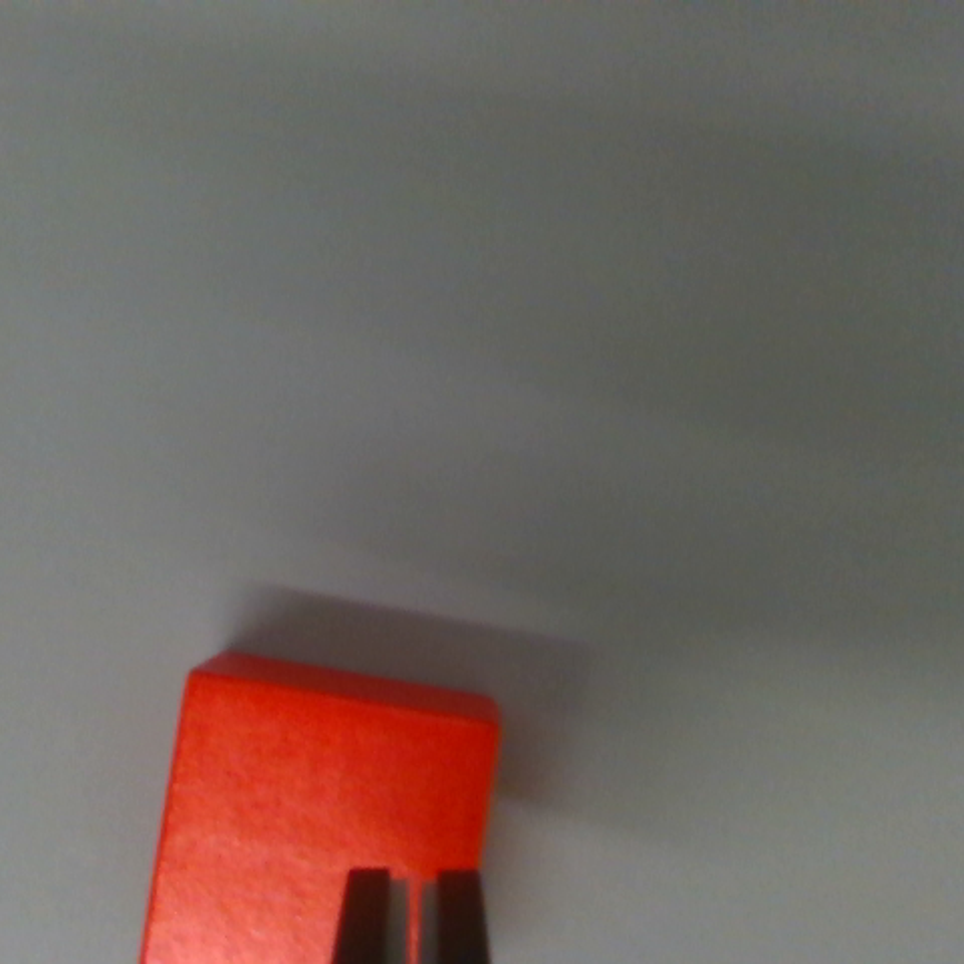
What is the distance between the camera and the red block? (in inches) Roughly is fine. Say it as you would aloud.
Seven inches
